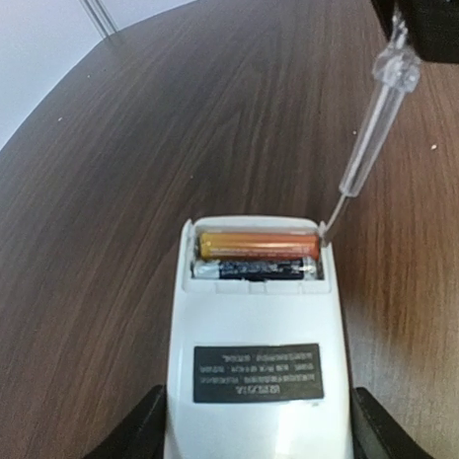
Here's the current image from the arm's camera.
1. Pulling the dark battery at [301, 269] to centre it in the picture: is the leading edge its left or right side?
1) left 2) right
1
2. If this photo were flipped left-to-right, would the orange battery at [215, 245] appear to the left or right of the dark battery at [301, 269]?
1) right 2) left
1
